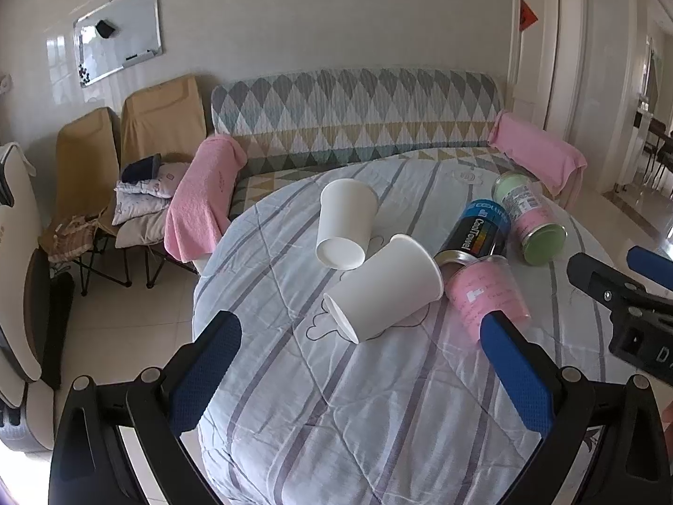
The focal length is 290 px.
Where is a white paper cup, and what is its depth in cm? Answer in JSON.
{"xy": [400, 279], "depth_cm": 23.2}
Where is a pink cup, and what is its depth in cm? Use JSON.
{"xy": [483, 288], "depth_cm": 22.5}
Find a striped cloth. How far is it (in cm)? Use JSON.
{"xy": [400, 430], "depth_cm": 17.6}
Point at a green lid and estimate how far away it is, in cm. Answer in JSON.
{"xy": [546, 241], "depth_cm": 28.8}
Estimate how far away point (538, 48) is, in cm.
191.0
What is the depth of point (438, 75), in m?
1.385
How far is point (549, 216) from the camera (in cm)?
28.6
